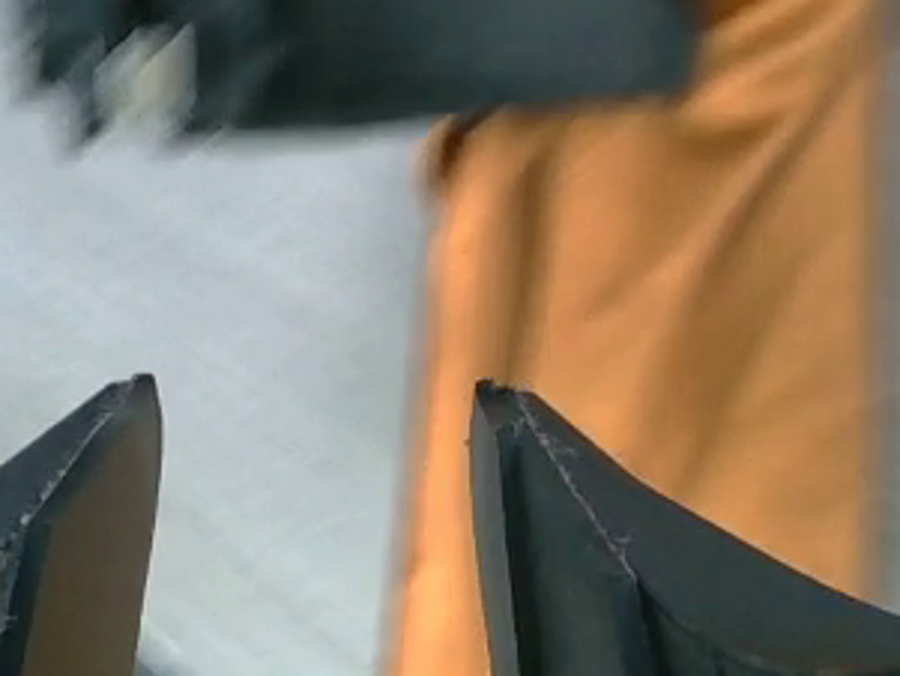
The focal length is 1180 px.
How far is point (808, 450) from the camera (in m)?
0.206
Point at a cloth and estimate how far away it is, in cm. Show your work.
Location: (662, 264)
Edges: (428, 344), (878, 382)
Apparent size = √((878 - 428)² + (382 - 344)²) = 452 px
Physical size ≈ 8.5 cm
Distance from the camera = focal length · physical size / apparent size = 1180 · 8.5 / 452 = 22.2 cm
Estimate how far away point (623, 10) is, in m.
0.170
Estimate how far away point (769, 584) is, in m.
0.084
